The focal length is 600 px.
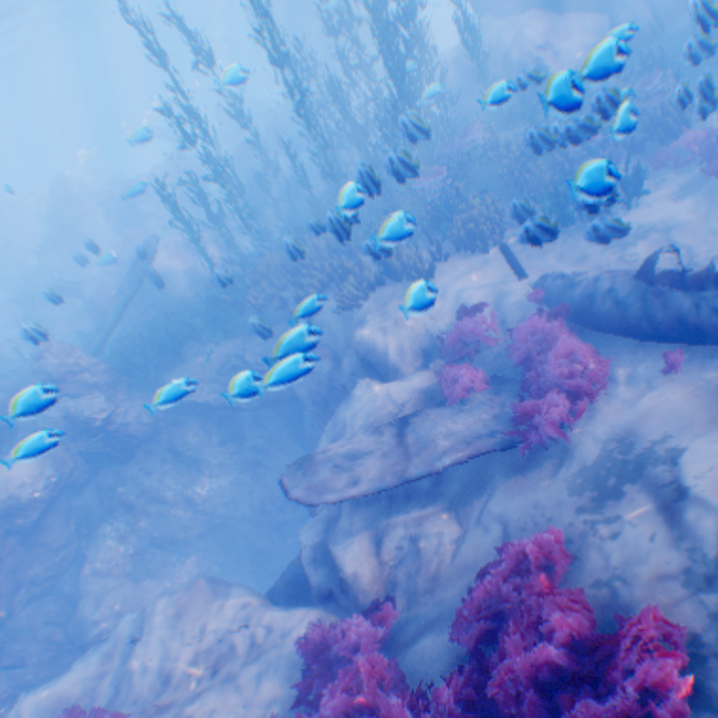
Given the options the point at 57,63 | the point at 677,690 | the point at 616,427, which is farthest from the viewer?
the point at 57,63

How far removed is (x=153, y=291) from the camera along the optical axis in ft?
80.2

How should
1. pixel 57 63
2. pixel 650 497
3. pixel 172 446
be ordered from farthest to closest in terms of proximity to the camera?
pixel 57 63 → pixel 172 446 → pixel 650 497

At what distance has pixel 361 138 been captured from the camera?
18.6 metres

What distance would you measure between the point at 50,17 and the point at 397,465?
176 feet

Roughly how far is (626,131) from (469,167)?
1063 centimetres

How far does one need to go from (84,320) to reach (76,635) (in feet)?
47.8

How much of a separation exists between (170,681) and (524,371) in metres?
7.42

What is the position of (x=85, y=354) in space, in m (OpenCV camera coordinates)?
(-7.20, 0.00, 17.65)

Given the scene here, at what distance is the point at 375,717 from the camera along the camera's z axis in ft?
17.5

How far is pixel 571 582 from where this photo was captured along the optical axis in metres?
5.75

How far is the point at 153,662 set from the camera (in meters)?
9.77

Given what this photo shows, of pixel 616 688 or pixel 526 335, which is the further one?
pixel 526 335

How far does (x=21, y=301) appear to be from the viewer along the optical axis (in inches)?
1172

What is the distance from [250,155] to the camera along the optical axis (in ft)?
105

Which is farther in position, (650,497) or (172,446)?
(172,446)

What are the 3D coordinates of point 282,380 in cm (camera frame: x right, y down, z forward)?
(-84, 29, 727)

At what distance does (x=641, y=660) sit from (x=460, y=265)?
1153 centimetres

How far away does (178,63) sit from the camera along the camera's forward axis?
76106mm

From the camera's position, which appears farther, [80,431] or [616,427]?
[80,431]

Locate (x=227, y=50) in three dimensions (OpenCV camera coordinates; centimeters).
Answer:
(-950, -2341, 5114)

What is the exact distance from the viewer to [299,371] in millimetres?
7275

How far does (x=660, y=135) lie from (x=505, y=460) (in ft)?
36.1
